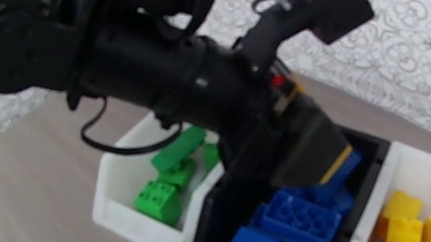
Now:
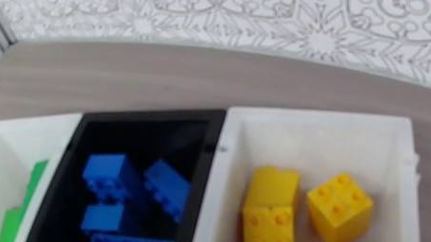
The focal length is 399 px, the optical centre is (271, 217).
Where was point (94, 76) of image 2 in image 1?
hidden
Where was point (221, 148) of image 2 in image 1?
[387, 164]
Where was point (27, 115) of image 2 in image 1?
hidden
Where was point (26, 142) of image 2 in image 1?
hidden
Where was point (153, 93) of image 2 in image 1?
hidden
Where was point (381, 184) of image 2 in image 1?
out of view
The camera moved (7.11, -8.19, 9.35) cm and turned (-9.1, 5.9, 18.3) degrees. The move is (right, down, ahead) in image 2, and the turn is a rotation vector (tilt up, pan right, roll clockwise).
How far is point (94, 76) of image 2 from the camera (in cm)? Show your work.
Same point in image 1: hidden, so can't triangulate
Depth ≈ 42.9 cm
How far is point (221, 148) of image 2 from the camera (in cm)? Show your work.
Same point in image 1: (387, 164)
Lens distortion: too large to triangulate
Depth ≈ 24.2 cm
